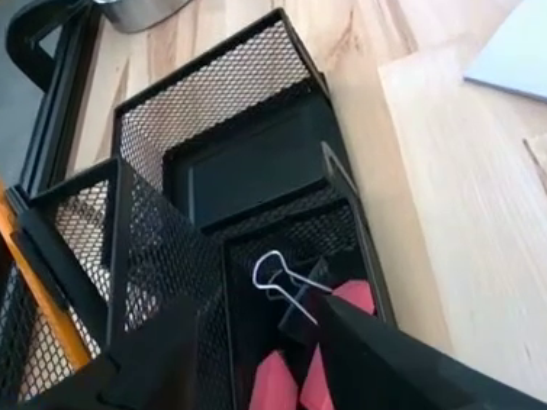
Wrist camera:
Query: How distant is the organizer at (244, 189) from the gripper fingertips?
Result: approx. 141 millimetres
